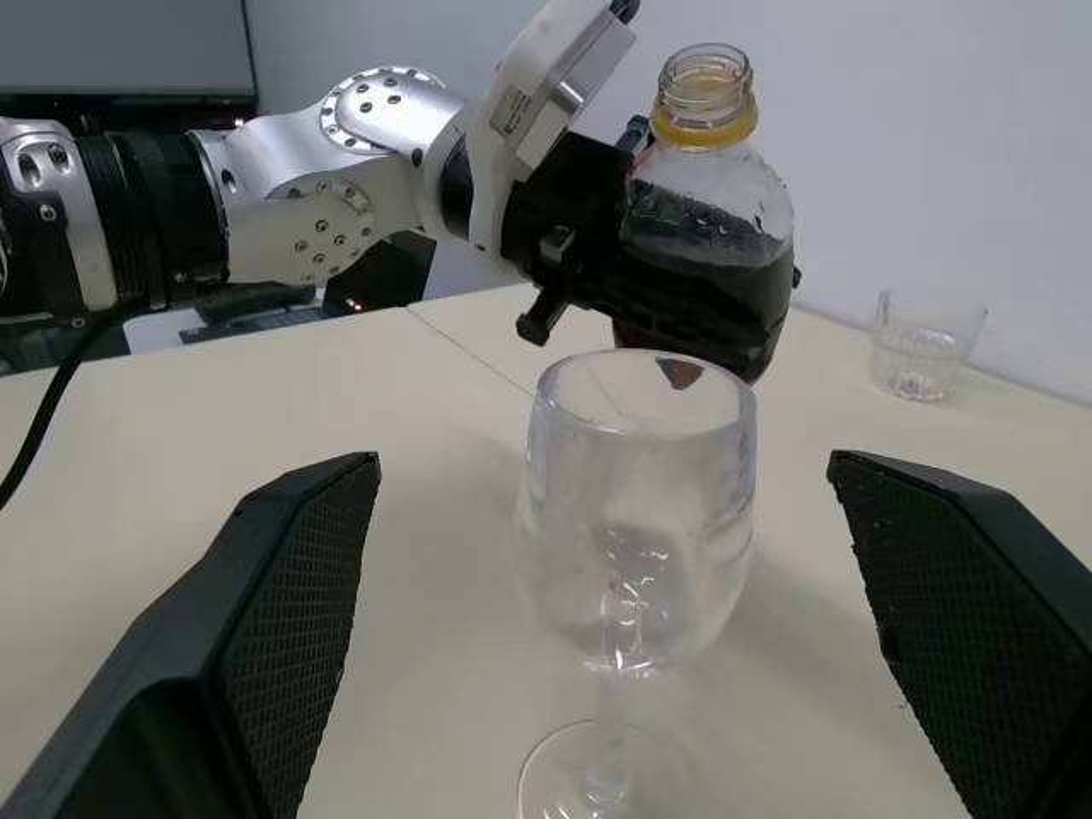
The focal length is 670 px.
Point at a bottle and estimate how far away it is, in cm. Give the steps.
Position in the image: (707, 203)
Edges: (626, 205), (791, 216)
Size in the image = √((791 − 626)² + (216 − 205)²) = 165 px
Actual size ≈ 5.4 cm
Depth = focal length × actual size ÷ size in the image = 670 × 5.4 ÷ 165 = 21.9 cm
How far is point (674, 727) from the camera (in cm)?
27.1
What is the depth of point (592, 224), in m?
0.233
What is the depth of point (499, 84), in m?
0.197
